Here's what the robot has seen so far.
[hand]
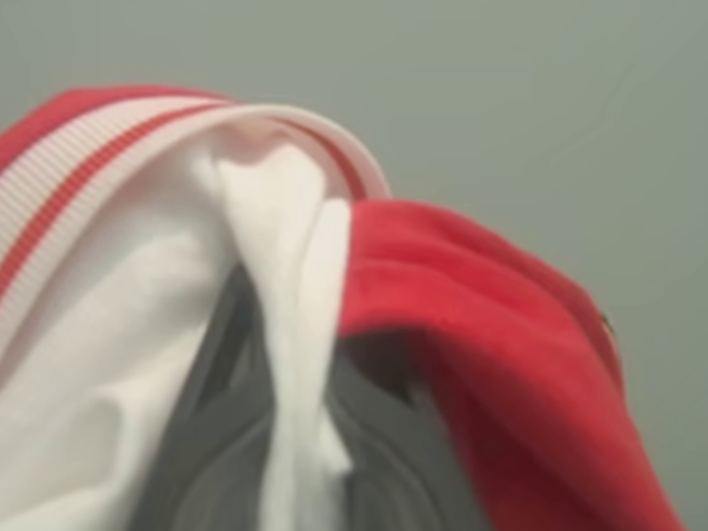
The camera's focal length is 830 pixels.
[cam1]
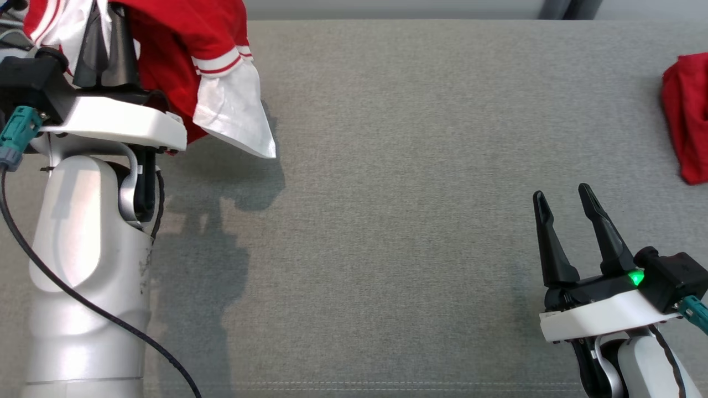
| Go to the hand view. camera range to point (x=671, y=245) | 64cm |
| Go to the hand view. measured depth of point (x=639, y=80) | 61cm |
